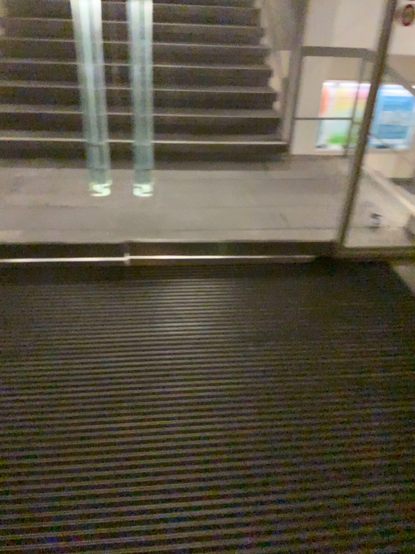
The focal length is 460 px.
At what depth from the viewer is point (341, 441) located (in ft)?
5.45

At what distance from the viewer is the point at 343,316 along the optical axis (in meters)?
2.31

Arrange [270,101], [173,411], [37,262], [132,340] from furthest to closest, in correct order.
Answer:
1. [270,101]
2. [37,262]
3. [132,340]
4. [173,411]

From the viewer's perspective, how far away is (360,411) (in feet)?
5.86

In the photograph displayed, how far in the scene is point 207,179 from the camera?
3.85m

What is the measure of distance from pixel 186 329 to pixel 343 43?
3218 mm

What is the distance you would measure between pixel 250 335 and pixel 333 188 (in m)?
2.06

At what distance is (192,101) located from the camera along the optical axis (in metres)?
4.50

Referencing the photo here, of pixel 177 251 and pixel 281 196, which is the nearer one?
pixel 177 251

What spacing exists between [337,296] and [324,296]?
0.07 m

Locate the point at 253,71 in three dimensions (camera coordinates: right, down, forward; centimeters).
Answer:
(47, -203, 473)

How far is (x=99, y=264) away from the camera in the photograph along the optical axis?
101 inches

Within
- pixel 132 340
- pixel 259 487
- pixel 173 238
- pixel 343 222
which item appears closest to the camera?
pixel 259 487

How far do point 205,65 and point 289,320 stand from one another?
3.38 meters

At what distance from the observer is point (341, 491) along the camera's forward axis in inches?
58.8

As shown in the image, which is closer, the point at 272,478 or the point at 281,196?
the point at 272,478

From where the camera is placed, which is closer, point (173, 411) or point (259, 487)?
point (259, 487)

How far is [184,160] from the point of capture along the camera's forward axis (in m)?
4.18

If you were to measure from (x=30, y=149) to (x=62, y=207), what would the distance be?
1.15 meters

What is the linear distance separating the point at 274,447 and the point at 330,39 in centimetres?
377

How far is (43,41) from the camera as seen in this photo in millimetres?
4453

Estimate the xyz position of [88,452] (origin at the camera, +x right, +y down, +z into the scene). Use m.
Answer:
(-0.40, 0.62, 1.58)

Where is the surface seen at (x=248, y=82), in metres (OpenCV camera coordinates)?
(0.43, -1.91, 4.70)
